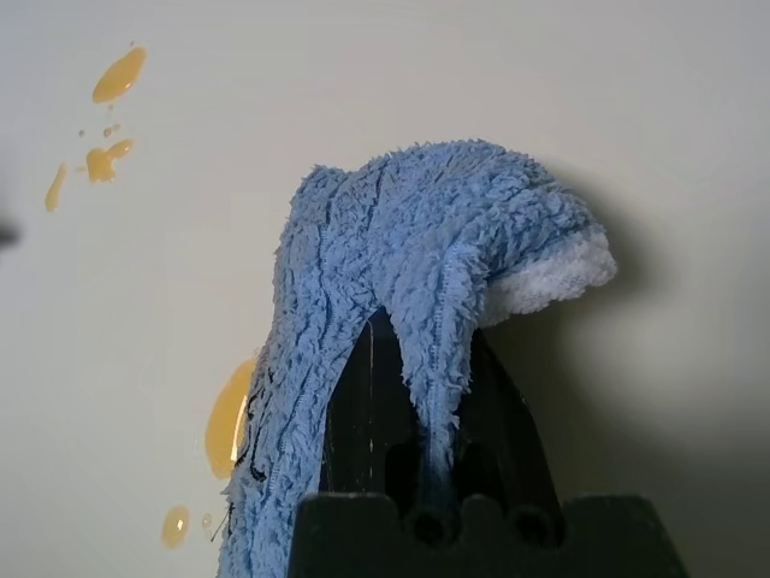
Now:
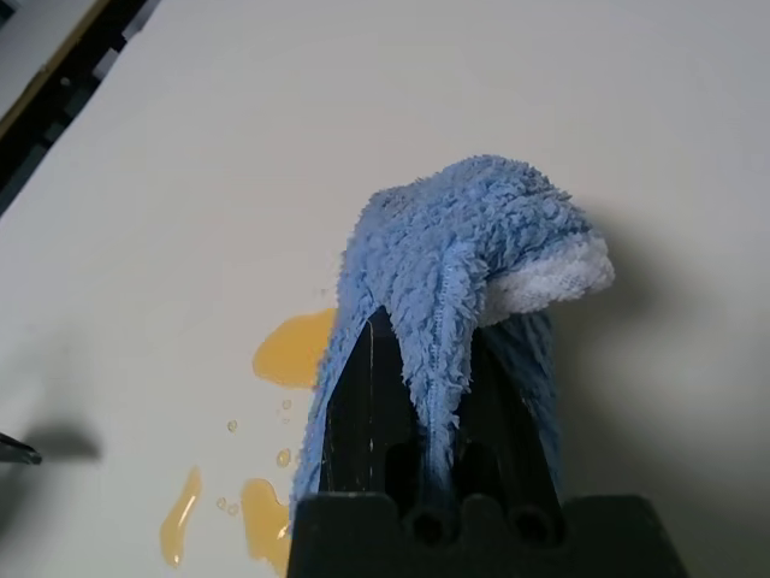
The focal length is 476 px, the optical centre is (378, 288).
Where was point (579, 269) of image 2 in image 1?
moved
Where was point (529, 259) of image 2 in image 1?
moved
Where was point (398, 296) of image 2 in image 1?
moved
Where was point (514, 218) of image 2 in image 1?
moved
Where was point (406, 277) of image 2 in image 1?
moved
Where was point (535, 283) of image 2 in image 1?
moved
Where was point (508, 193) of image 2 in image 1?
moved
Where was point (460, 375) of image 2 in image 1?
on the gripper
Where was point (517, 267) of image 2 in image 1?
moved
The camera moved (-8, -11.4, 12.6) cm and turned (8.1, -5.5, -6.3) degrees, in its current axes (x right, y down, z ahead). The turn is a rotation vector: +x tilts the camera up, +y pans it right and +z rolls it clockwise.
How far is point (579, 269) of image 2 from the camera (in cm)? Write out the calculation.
Match in image 1: it moved, so can't triangulate
Depth ~ 9.8 cm
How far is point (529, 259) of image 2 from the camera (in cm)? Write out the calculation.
Match in image 1: it moved, so can't triangulate
Depth ~ 10.0 cm
